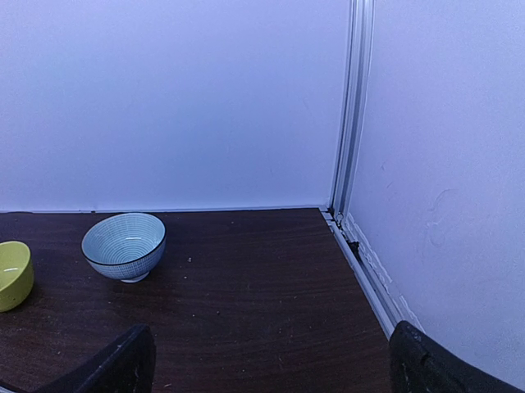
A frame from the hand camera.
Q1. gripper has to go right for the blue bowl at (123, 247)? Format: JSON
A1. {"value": false}

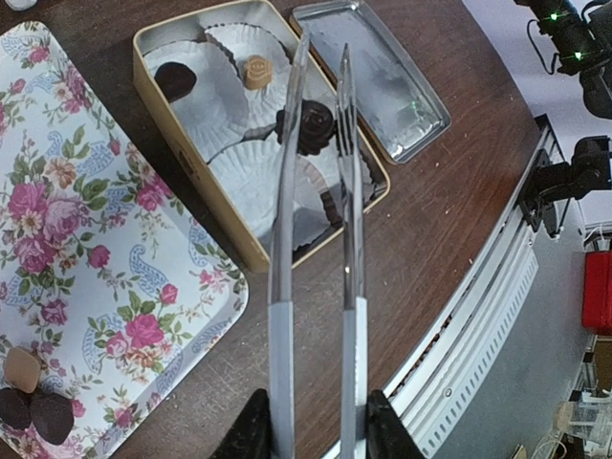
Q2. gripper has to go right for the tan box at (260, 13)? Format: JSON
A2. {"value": false}

